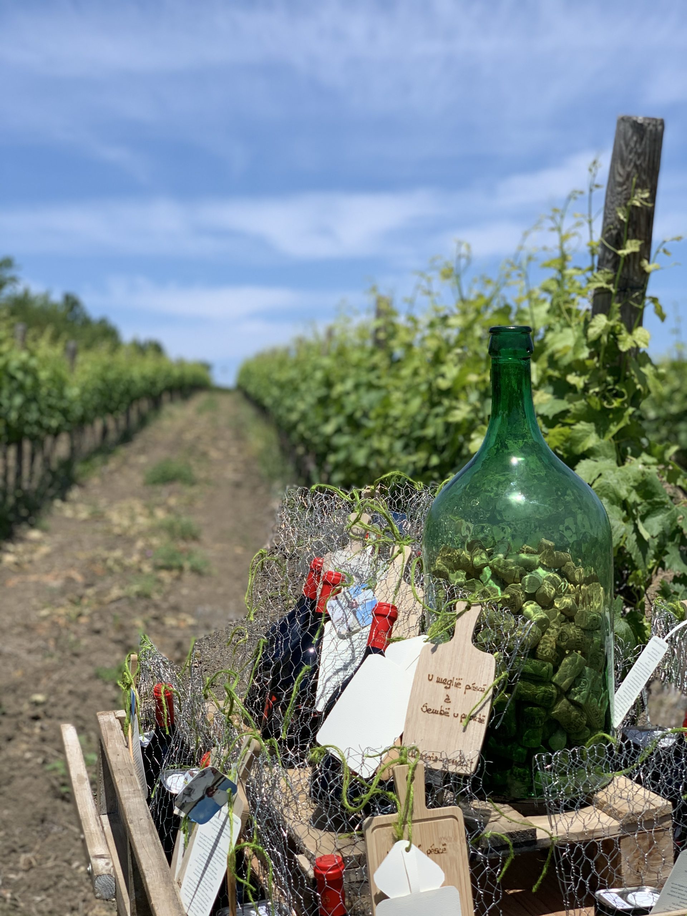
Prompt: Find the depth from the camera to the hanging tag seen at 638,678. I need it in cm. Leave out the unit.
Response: 148

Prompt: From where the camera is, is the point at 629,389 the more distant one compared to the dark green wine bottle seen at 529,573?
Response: Yep.

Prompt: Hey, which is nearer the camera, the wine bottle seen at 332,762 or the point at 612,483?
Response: wine bottle seen at 332,762

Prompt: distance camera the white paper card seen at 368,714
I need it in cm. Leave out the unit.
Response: 130

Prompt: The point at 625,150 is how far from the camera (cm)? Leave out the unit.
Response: 211

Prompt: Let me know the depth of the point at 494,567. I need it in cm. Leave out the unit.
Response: 139

